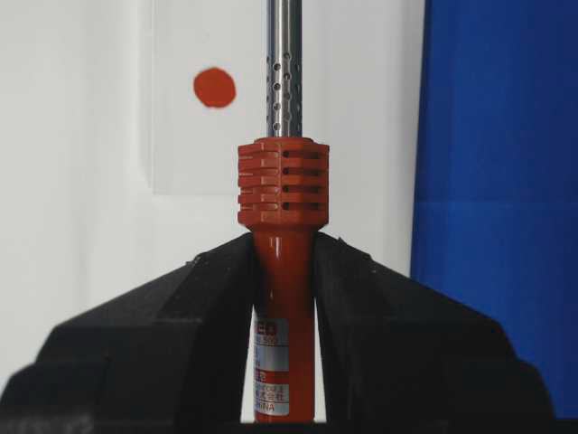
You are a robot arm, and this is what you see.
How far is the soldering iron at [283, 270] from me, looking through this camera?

15.0 centimeters

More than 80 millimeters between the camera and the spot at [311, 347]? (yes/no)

Yes

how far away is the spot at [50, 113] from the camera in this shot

27.1 centimeters

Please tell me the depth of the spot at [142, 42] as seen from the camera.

27.4 centimeters

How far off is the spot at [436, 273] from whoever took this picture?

34.6 centimeters

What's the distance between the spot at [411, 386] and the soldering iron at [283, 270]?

7.9 centimeters

